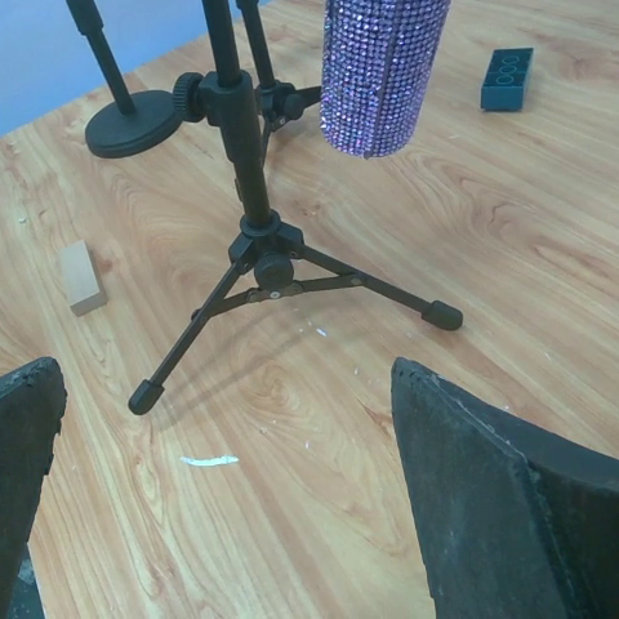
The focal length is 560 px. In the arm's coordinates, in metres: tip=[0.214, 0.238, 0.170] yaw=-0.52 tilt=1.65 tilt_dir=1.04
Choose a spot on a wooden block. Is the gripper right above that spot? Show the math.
Wooden block: at (80, 277)
Spot straight below the gripper: (314, 574)
Gap right in the image ≈ -0.164 m
Gap up in the image ≈ 0.228 m
Image right, in the arm's axes = (cos(yaw), sin(yaw)) = (cos(-0.52), sin(-0.52)) = (0.868, -0.497)
Image up, in the arm's axes = (-sin(yaw), cos(yaw)) = (0.497, 0.868)
Move = gap right * image right + gap up * image up = -0.164 * (0.868, -0.497) + 0.228 * (0.497, 0.868) = (-0.029, 0.279) m
Target = tip + move = (0.214, 0.238) + (-0.029, 0.279) = (0.185, 0.517) m
Distance to move = sqrt((-0.029)^2 + 0.279^2) = 0.281 m
Lined up (within 0.02 m)? 0.281 >= 0.02, so no
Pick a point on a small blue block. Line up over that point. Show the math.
Small blue block: at (506, 74)
Spot straight below the gripper: (314, 574)
Gap right in the image ≈ 0.195 m
Gap up in the image ≈ 0.363 m
Image right, in the arm's axes = (cos(yaw), sin(yaw)) = (cos(-0.52), sin(-0.52)) = (0.868, -0.497)
Image up, in the arm's axes = (-sin(yaw), cos(yaw)) = (0.497, 0.868)
Move = gap right * image right + gap up * image up = 0.195 * (0.868, -0.497) + 0.363 * (0.497, 0.868) = (0.350, 0.218) m
Target = tip + move = (0.214, 0.238) + (0.350, 0.218) = (0.564, 0.456) m
Distance to move = sqrt(0.350^2 + 0.218^2) = 0.412 m
Lined up to begin with (within 0.02 m)? 0.412 >= 0.02, so no
